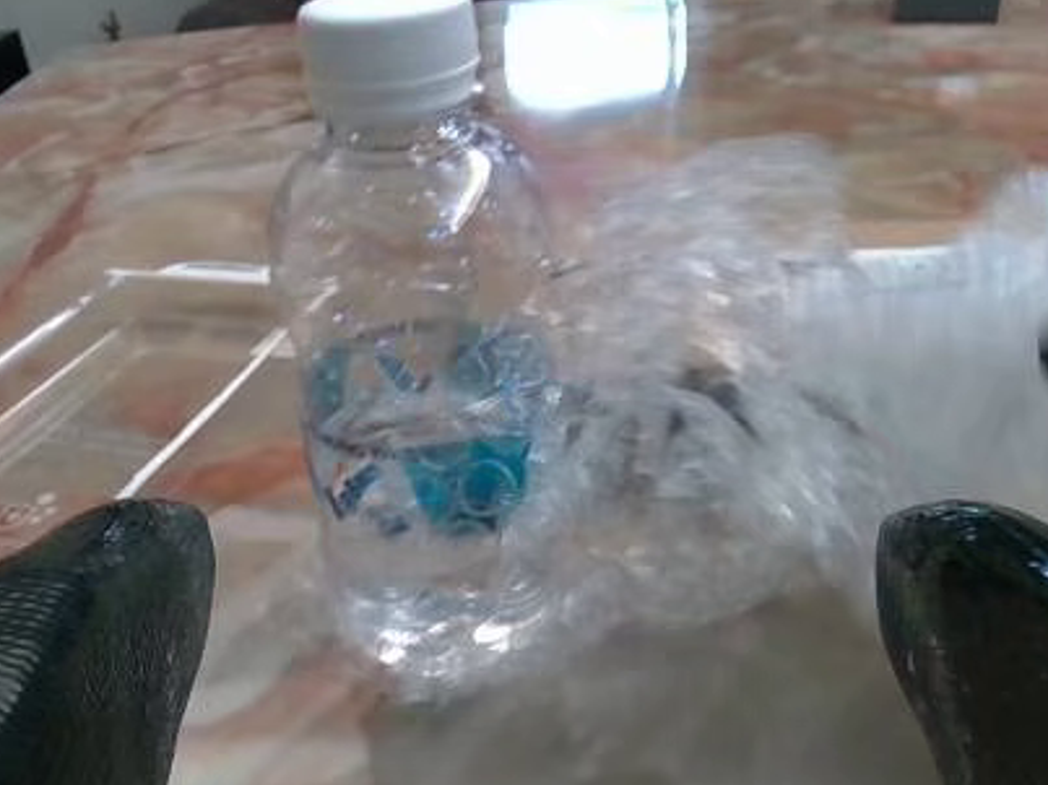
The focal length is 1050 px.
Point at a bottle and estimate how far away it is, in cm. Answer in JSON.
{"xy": [409, 222], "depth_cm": 18.1}
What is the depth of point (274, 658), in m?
0.24
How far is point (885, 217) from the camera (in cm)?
42.6
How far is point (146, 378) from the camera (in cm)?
36.5
